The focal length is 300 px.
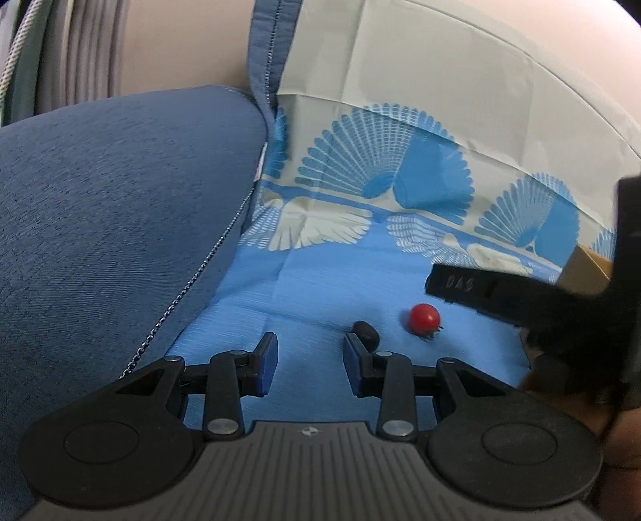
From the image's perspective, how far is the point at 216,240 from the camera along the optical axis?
0.269 m

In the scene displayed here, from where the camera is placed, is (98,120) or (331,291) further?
(331,291)

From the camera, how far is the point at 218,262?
28.4 cm

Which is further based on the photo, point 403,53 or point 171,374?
point 403,53

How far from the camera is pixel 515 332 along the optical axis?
30.0 centimetres

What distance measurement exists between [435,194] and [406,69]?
0.653 ft

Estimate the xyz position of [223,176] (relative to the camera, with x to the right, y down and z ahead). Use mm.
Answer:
(-82, -84, 257)

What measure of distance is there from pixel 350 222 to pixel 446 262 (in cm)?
15.1

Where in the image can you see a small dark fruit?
(366, 333)

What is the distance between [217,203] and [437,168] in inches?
13.07

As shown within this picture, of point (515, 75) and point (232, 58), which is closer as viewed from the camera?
point (515, 75)

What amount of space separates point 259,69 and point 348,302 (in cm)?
35.6

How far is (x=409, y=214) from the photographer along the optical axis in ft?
1.472

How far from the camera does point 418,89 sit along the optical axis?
1.197 feet

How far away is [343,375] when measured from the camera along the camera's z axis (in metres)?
0.224

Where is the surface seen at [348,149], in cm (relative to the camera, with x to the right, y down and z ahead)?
(5.2, -17.2, 40.4)

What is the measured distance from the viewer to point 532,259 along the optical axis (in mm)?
458

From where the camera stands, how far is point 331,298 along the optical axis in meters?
0.289
